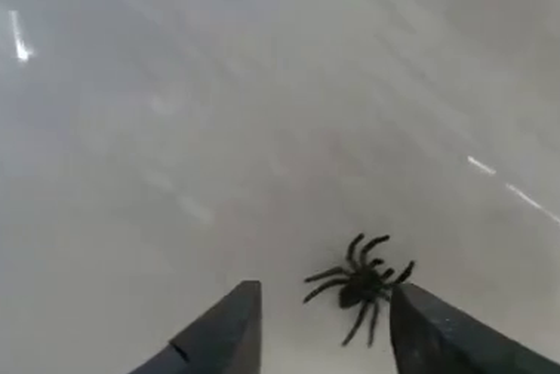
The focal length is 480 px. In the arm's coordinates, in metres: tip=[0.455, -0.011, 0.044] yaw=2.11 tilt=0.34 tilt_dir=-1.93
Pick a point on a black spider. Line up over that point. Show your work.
Black spider: pixel (369, 287)
Where the gripper would land: (356, 277)
Offset right in the picture ≈ 0.004 m
Offset up in the picture ≈ -0.003 m
Picture right, in the arm's axes = (cos(yaw), sin(yaw)) = (cos(2.11), sin(2.11)) = (-0.513, 0.858)
Picture up, in the arm's axes = (-sin(yaw), cos(yaw)) = (-0.858, -0.513)
Move = offset right × picture right + offset up × picture up = 0.004 × (-0.513, 0.858) + (-0.003) × (-0.858, -0.513) = (0.001, 0.005) m
Goal = tip + move = (0.455, -0.011) + (0.001, 0.005) = (0.456, -0.006) m
Distance to move = √(0.001² + 0.005²) = 0.005 m
Lined up before moving (within 0.02 m)? 0.005 < 0.02, so yes
